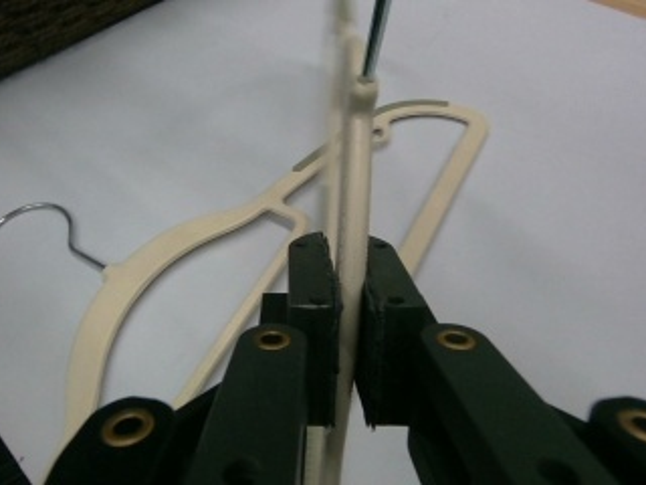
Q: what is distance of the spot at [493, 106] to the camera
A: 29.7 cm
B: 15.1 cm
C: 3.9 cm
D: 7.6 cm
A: A
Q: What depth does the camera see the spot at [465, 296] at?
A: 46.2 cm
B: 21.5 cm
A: B
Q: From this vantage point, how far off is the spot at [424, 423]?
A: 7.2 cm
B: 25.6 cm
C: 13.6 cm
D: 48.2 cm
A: A
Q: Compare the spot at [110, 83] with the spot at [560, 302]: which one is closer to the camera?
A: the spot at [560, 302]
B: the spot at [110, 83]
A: A
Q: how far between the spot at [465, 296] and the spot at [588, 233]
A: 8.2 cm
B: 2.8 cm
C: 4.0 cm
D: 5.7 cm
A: A
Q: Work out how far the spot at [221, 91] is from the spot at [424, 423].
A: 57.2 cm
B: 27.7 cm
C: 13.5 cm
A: B
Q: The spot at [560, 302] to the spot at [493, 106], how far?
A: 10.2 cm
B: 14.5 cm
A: B
